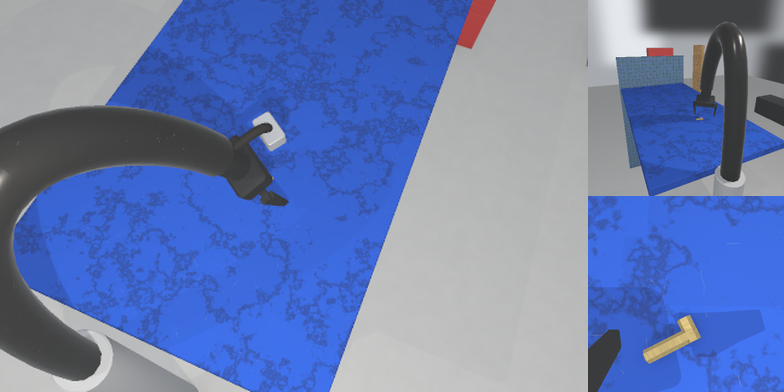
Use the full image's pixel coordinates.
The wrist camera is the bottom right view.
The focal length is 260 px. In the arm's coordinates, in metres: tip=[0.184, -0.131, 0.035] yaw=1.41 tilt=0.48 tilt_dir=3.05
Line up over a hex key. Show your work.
Hex key: at (673, 341)
Spot straight below the gripper: (707, 337)
Gap right in the image ≈ -0.022 m
Gap up in the image ≈ -0.003 m
Image right, in the arm's axes = (cos(yaw), sin(yaw)) = (cos(1.41), sin(1.41)) = (0.160, 0.987)
Image up, in the arm's axes = (-sin(yaw), cos(yaw)) = (-0.987, 0.160)
Move = gap right * image right + gap up * image up = -0.022 * (0.160, 0.987) + (-0.003) * (-0.987, 0.160) = (-0.001, -0.022) m
Target = tip + move = (0.184, -0.131) + (-0.001, -0.022) = (0.183, -0.153) m
Distance to move = sqrt((-0.001)^2 + (-0.022)^2) = 0.022 m
Lined up to begin with (within 0.02 m)? 0.022 >= 0.02, so no
